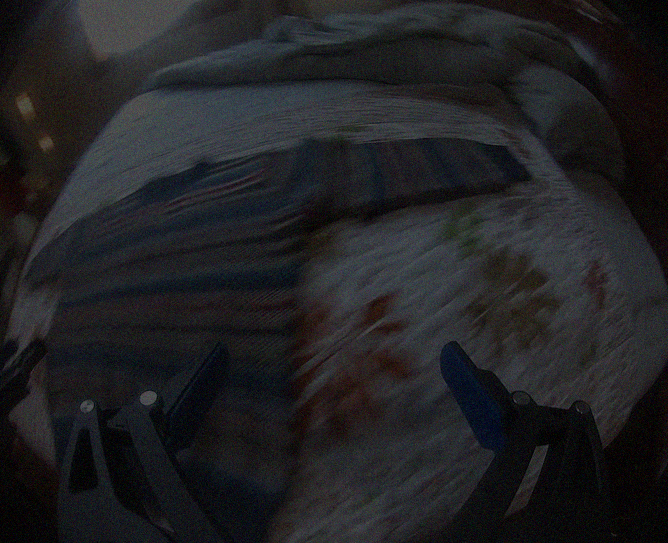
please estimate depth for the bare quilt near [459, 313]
Approximately 9.5 inches.
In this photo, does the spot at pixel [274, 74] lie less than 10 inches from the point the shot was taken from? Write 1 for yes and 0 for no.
0
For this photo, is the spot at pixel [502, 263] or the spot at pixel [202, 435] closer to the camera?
The spot at pixel [202, 435] is in front.
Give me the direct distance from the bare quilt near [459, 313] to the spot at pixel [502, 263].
I'd say 3.8 inches.
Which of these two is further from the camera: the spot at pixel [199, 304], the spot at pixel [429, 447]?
I'd go with the spot at pixel [199, 304].
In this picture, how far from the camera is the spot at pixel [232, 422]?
Roughly 8.0 inches from the viewpoint.
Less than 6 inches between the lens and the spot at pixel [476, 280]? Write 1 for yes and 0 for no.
0
